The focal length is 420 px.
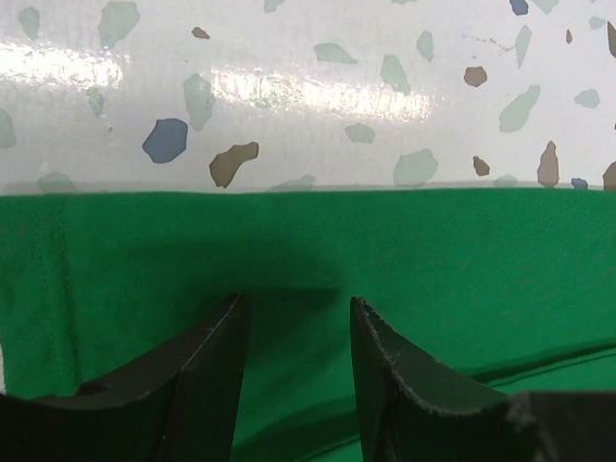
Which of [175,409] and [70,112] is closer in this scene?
[175,409]

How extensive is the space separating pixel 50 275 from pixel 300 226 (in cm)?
7.9

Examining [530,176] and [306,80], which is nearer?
[306,80]

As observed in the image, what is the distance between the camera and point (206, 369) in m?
0.089

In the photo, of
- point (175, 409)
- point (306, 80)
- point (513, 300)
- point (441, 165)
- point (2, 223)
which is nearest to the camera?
point (175, 409)

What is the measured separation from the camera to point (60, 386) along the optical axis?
13.6 centimetres

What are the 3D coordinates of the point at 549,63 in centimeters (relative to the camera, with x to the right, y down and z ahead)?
(9.9, -6.8, 16.9)

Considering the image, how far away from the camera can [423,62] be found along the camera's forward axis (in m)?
0.155

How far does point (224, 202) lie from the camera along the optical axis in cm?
14.3

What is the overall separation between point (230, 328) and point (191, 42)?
0.088 meters

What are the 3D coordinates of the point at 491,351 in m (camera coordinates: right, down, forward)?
(0.084, 0.056, 0.191)

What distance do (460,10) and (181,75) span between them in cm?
10.3

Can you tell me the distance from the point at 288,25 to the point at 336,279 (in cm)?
8.9

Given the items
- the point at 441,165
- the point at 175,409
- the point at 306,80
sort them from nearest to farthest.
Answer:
the point at 175,409, the point at 306,80, the point at 441,165

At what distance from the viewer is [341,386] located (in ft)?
0.558

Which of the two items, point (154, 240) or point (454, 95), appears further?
point (454, 95)

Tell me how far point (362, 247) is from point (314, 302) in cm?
2.7

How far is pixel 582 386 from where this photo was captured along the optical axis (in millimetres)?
210

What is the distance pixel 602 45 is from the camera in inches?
6.83

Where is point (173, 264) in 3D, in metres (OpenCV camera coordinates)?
(-0.044, 0.011, 0.140)

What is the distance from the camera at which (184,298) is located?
143 millimetres

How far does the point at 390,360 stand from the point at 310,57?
10.4cm

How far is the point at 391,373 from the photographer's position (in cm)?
8.0
